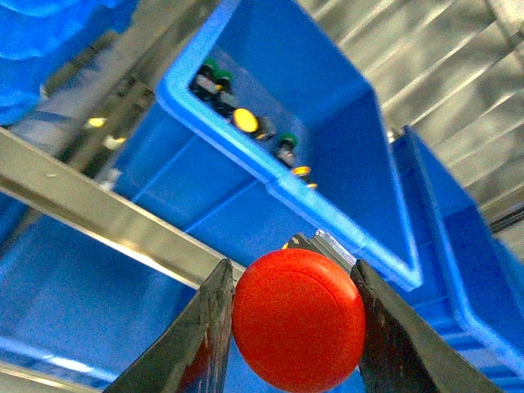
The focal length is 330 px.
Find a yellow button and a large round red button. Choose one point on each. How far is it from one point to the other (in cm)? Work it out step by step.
Yellow button: at (245, 122), depth ~ 55.5 cm
Large round red button: at (299, 319), depth ~ 8.1 cm
Gap in the image plane ~ 16.8 cm
Depth gap = 55.5 - 8.1 = 47.4 cm
Straight-line distance = sqrt(gap in the image plane**2 + depth gap**2) = sqrt(16.8**2 + 47.4**2) = 50.3 cm
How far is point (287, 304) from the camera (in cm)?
8.2
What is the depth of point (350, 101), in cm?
72.8
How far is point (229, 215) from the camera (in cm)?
34.8
